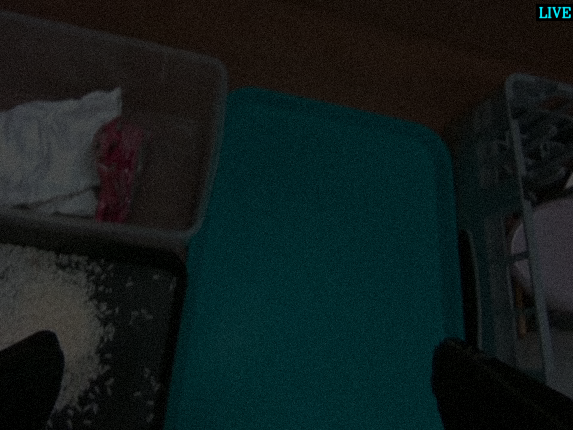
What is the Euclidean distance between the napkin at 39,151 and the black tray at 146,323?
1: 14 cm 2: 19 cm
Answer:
2
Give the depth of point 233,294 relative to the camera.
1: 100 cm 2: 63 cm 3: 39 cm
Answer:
3
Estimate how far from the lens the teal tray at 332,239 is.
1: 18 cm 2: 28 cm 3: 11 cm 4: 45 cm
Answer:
4
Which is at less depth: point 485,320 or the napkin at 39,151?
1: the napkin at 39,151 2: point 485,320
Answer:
1
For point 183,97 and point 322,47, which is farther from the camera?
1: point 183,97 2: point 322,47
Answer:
2
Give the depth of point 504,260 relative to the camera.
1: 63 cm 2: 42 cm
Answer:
2
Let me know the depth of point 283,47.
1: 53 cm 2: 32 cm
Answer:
1
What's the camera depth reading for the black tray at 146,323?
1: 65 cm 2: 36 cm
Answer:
2
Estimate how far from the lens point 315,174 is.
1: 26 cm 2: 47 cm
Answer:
2
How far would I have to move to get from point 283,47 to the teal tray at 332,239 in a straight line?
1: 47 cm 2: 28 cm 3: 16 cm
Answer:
2
